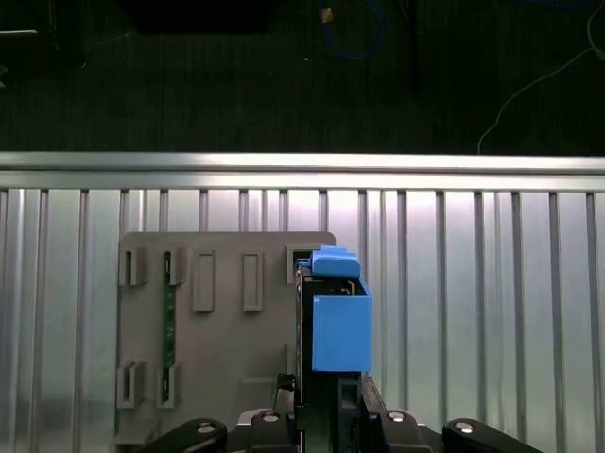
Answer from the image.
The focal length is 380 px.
Determine whether the plate at pixel (218, 369) is positioned at a distance of less than 200 millimetres from the camera.
1) Yes
2) No
Answer:
2) No
i need the depth for the disk at pixel (336, 326)
1) 119 millimetres
2) 64 millimetres
Answer:
1) 119 millimetres
which of the spot at pixel (130, 49) and the spot at pixel (112, 229) does the camera see from farther away
1) the spot at pixel (130, 49)
2) the spot at pixel (112, 229)
Answer:
1) the spot at pixel (130, 49)
Find the real distance, not the image one, between the spot at pixel (429, 105) and the plate at pixel (218, 369).
1) 512 millimetres
2) 237 millimetres
3) 1106 millimetres
Answer:
3) 1106 millimetres
Estimate how far from the lens the spot at pixel (65, 21) is.
1) 1160 millimetres
2) 2171 millimetres
Answer:
1) 1160 millimetres
